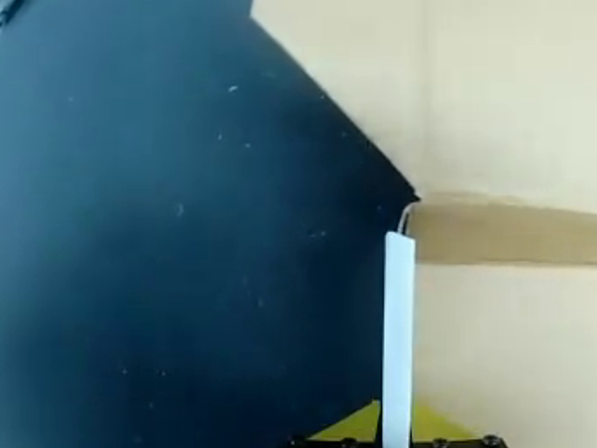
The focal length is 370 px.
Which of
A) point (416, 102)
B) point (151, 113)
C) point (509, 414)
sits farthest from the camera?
point (151, 113)

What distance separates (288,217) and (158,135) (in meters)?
0.070

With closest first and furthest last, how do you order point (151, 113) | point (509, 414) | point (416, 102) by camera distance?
point (509, 414) < point (416, 102) < point (151, 113)

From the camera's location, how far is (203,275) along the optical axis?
124 mm

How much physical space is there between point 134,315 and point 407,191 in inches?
4.31

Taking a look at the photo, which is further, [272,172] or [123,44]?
[123,44]

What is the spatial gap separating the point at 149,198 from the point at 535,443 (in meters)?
0.167

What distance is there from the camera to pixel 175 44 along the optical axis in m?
0.155

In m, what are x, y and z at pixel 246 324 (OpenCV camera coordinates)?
(-0.018, 0.032, 0.117)

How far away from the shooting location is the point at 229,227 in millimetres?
126

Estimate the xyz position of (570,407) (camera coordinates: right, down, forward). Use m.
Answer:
(0.087, 0.060, 0.084)

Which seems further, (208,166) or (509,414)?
(208,166)

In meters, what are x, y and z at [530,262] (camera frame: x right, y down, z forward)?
(0.072, 0.010, 0.097)

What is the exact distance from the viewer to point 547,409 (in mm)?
86

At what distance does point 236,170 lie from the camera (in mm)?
130

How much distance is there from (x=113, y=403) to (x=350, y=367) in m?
0.100

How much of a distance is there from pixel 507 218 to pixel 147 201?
0.130 m

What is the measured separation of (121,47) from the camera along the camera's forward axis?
0.166m

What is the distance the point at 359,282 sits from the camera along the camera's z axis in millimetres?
112

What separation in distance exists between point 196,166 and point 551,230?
0.127 m

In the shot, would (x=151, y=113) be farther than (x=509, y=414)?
Yes

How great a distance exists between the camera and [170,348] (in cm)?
12.1

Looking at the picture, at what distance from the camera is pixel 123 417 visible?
0.121m
